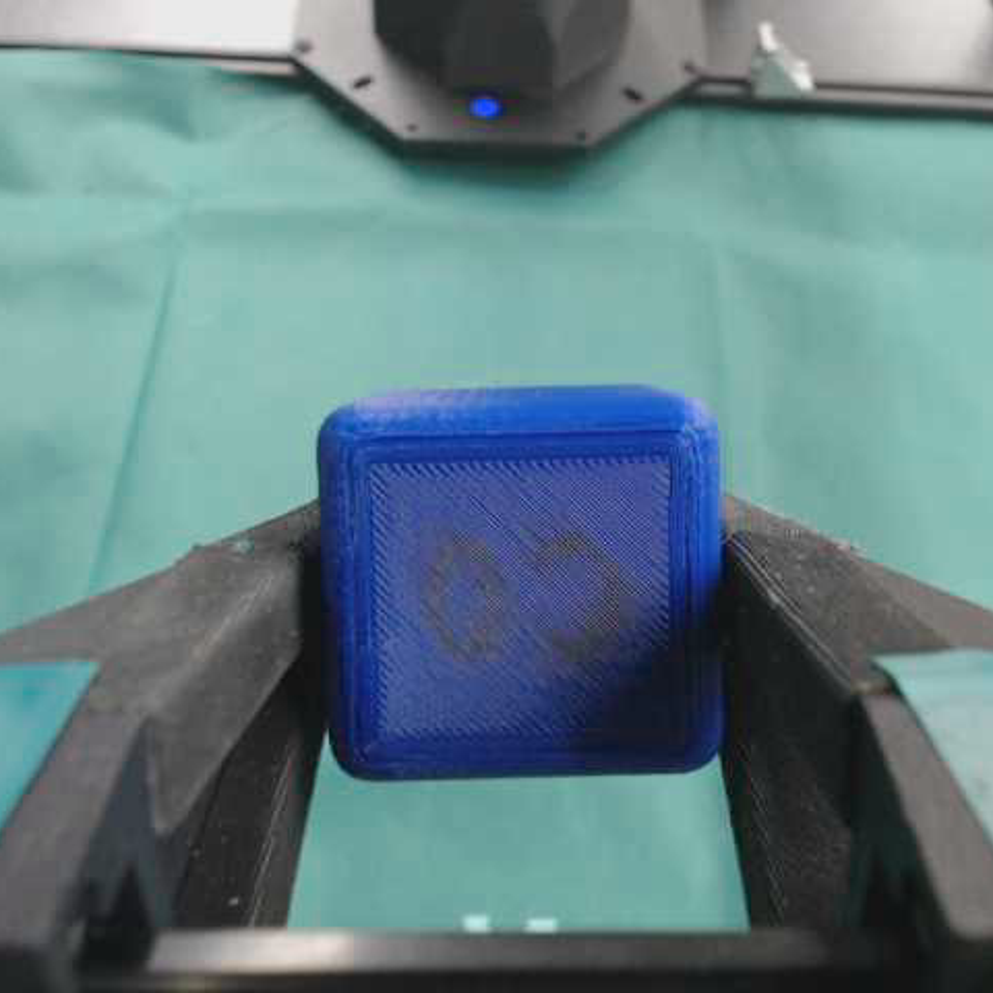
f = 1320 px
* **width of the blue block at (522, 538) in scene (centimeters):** 4
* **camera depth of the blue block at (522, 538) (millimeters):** 140
